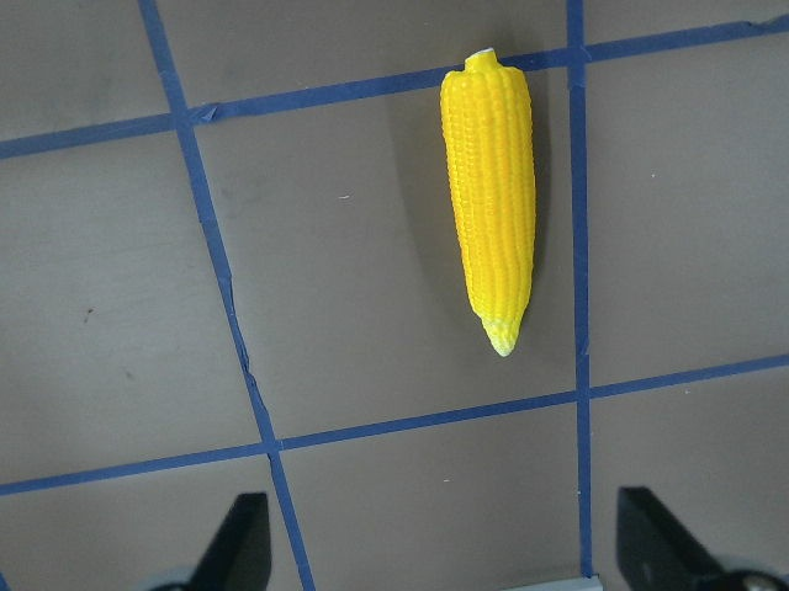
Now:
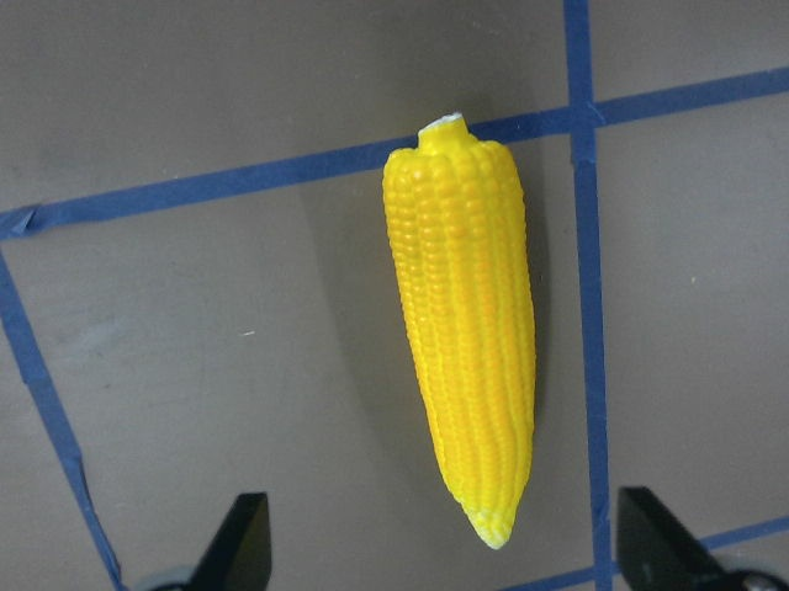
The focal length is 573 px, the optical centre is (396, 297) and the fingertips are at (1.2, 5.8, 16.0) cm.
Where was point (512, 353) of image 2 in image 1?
[519, 206]
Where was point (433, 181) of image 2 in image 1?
[473, 88]
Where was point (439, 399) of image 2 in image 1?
[470, 237]
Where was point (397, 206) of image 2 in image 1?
[450, 105]
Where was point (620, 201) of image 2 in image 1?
[601, 115]
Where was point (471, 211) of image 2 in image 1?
[496, 107]
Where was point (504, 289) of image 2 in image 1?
[515, 162]
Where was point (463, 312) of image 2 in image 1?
[488, 175]
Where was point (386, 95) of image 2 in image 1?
[445, 36]
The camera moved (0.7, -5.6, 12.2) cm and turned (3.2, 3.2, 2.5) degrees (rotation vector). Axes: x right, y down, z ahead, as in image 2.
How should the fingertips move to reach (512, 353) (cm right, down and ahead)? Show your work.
Same point in image 1: (519, 206)
Lens distortion: small
With the camera's turn undone = (519, 206) rotated by (-3.2, -3.2, -2.5) degrees = (482, 235)
Shift in y = 235 - 353 = -118 px
Pixels from centre = 235 - 297 = -62 px
Depth = (focal length * move down - pixels from centre * move ahead) / shift = (573 * (-5.6) - (-62) * 12.2) / (-118) = (-3208.8 - (-756.4)) / (-118) = -2452.4 / (-118) = 20.8 cm
Right of the camera = (x - centre x) * depth / focal length = (512 - 396) * 20.8 / 573 = 4.2 cm
Down from the camera = (y - centre y) * depth / focal length = (353 - 297) * 20.8 / 573 = 2.0 cm
Offset = (right, down, depth) - fingertips = (4.2, 2.0, 20.8) - (1.2, 5.8, 16.0) = (3.0, -3.8, 4.8) cm
Between the fingers? no
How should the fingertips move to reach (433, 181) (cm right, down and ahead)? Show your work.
Same point in image 1: (473, 88)
Lens distortion: small
With the camera's turn undone = (473, 88) rotated by (-3.2, -3.2, -2.5) degrees = (431, 122)
Shift in y = 122 - 181 = -59 px
Pixels from centre = 122 - 297 = -175 px
Depth = (focal length * move down - pixels from centre * move ahead) / shift = (573 * (-5.6) - (-175) * 12.2) / (-59) = (-3208.8 - (-2135)) / (-59) = -1073.8 / (-59) = 18.2 cm
Right of the camera = (x - centre x) * depth / focal length = (433 - 396) * 18.2 / 573 = 1.2 cm
Down from the camera = (y - centre y) * depth / focal length = (181 - 297) * 18.2 / 573 = -3.7 cm
Offset = (right, down, depth) - fingertips = (1.2, -3.7, 18.2) - (1.2, 5.8, 16.0) = (0.0, -9.5, 2.2) cm
Between the fingers? no
